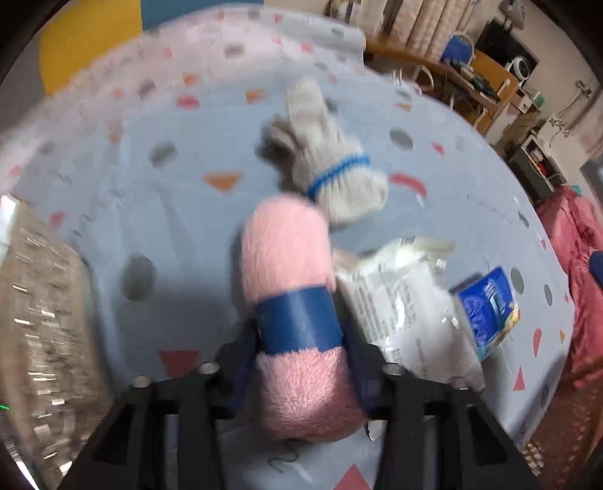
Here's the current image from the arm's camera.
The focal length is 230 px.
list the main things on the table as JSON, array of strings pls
["rolled pink fluffy cloth with a blue band", "white knit bundle with a blue band", "white plastic packet", "small blue packet"]
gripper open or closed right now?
open
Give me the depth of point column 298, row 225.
It's 119 mm away.
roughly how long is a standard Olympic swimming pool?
50 metres
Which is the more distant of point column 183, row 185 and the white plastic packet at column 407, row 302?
It would be point column 183, row 185.
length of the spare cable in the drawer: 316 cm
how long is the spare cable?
316 cm
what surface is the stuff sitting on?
It's all on a table with a light blue cover patterned with small coloured shapes.
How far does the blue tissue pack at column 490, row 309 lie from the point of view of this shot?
The depth is 120 mm.
